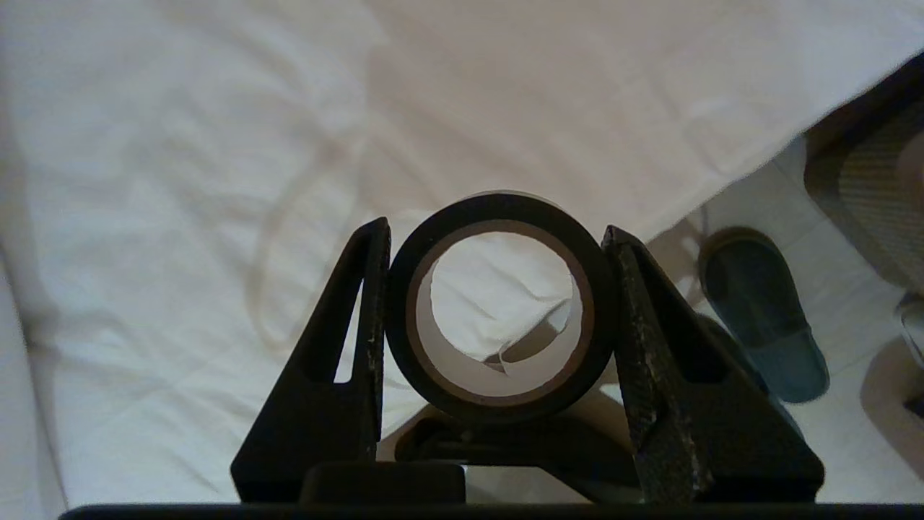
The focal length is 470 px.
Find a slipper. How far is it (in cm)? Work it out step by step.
Location: (758, 318)
Edges: (725, 228), (795, 403)
Apparent size = sqrt((795 - 725)^2 + (403 - 228)^2) = 188 px
Real size ≈ 25.6 cm
Depth = focal length * real size / apparent size = 470 * 25.6 / 188 = 64.0 cm
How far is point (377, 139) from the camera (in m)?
0.182
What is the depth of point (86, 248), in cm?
22.9
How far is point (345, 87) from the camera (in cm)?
18.1
